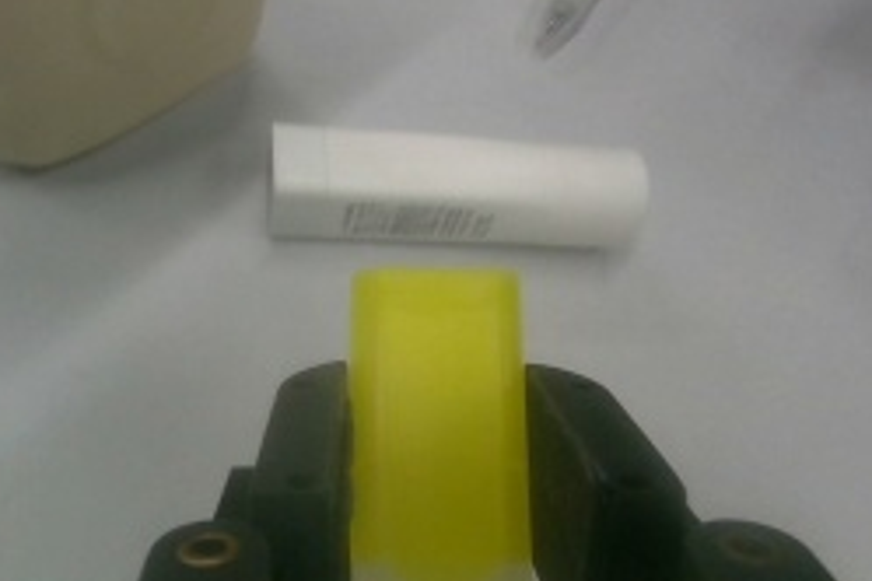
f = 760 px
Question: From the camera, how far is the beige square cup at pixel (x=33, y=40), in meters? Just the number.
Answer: 0.135

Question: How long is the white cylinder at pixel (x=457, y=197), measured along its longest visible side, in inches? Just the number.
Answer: 3.5

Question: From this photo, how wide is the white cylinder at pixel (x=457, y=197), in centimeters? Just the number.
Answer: 2.4

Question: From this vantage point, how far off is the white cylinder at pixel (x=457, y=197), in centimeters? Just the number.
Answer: 17.3

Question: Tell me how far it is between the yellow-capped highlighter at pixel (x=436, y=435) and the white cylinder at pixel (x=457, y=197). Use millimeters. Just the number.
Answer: 101

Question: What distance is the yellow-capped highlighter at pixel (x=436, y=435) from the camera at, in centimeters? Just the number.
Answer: 8.4

